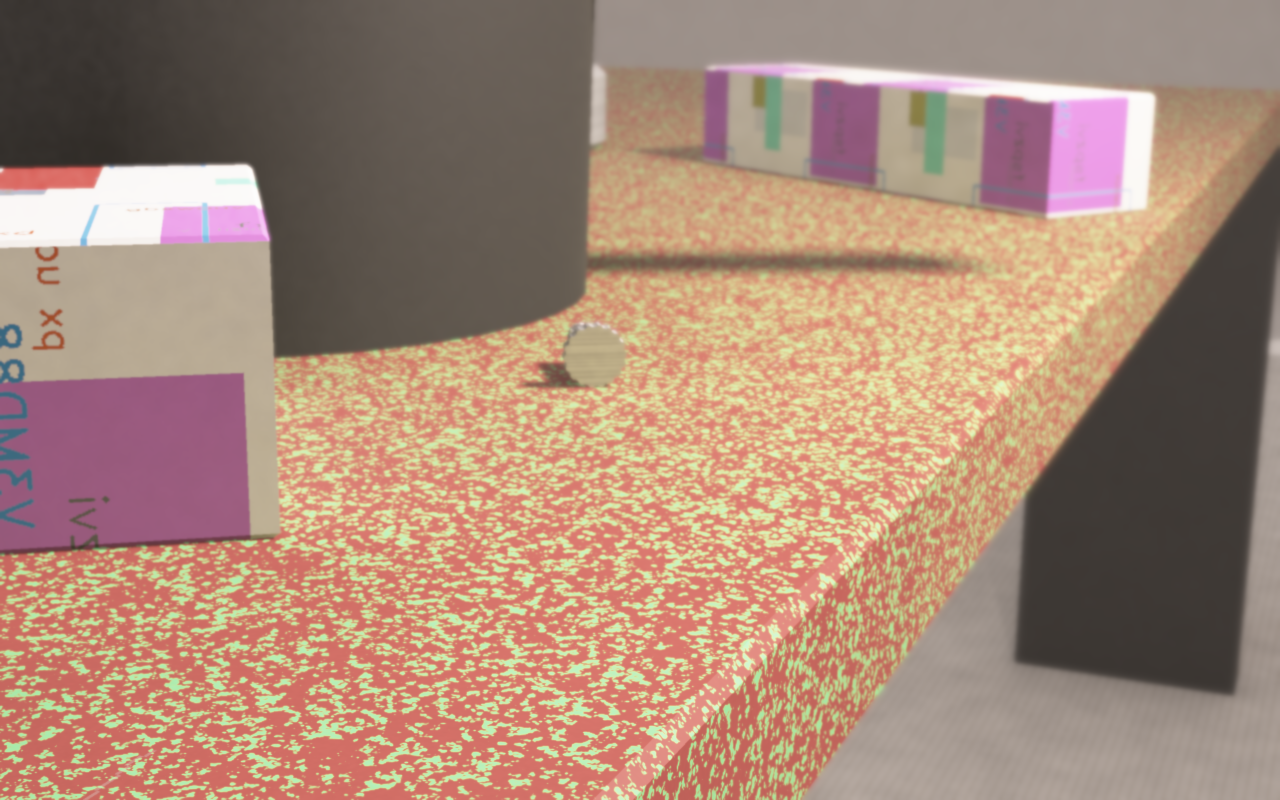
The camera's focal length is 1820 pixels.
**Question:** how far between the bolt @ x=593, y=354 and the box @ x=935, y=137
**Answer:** 0.300 m

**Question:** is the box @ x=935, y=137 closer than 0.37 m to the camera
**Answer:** no

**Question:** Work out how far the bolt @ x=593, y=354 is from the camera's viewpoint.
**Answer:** 0.340 m

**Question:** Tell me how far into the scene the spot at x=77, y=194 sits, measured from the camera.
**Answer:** 0.280 m

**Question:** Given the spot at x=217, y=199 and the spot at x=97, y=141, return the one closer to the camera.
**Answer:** the spot at x=217, y=199

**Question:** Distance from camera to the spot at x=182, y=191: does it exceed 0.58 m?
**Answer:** no

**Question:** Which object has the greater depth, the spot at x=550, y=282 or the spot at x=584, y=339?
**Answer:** the spot at x=550, y=282

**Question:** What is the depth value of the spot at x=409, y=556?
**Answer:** 0.245 m

